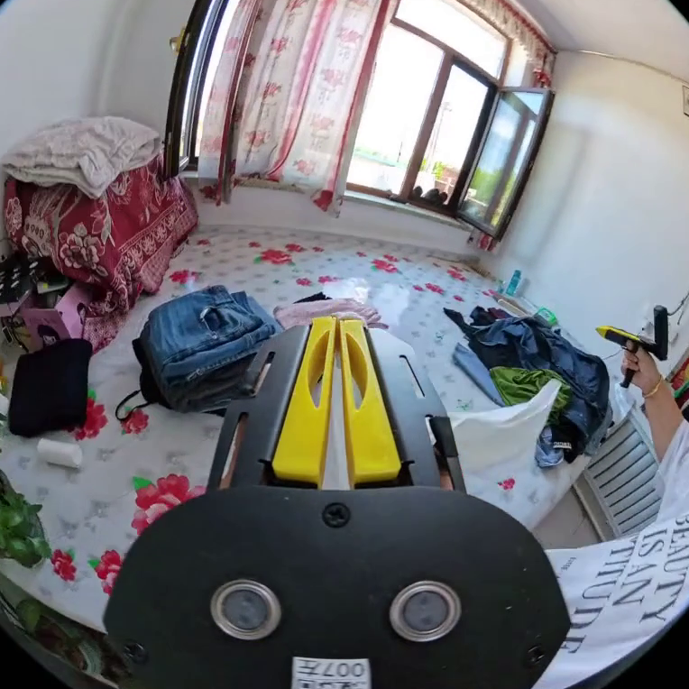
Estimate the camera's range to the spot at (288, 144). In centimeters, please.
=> Approx. 136.7 centimeters
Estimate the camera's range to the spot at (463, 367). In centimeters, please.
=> Approx. 108.9 centimeters
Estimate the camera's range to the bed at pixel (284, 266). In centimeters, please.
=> Approx. 141.4 centimeters
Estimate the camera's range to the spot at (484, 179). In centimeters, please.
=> Approx. 197.2 centimeters
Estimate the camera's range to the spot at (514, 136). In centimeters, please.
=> Approx. 159.8 centimeters
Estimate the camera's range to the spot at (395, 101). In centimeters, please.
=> Approx. 141.9 centimeters
